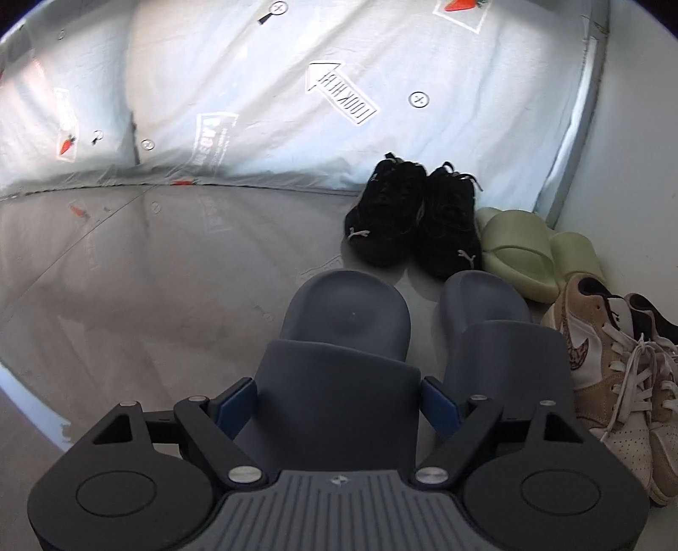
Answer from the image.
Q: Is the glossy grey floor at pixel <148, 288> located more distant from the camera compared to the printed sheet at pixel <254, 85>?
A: No
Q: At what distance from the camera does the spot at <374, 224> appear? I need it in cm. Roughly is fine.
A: About 36 cm from the camera.
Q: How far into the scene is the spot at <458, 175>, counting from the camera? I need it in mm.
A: I'd estimate 408 mm.
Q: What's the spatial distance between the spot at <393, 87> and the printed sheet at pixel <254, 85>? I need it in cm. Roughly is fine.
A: roughly 23 cm
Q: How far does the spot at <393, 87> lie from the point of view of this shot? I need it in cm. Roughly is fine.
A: Approximately 40 cm.
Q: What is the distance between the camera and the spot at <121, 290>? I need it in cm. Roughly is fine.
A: Roughly 28 cm.
